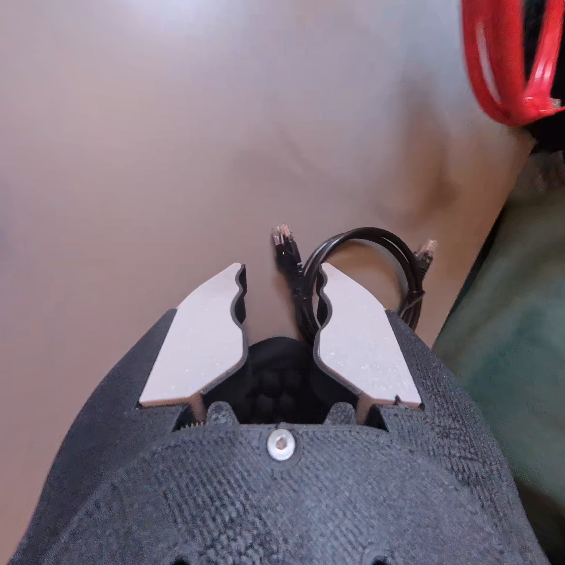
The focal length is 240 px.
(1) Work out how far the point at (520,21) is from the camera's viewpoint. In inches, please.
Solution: The camera is 3.5 in from the point at (520,21).
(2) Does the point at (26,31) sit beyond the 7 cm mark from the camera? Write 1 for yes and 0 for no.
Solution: 1
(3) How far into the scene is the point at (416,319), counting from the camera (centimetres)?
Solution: It's 21.0 cm away.
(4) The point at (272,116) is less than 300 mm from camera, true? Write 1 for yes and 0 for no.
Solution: 1
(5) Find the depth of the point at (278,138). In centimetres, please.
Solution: Looks like 16.0 cm.
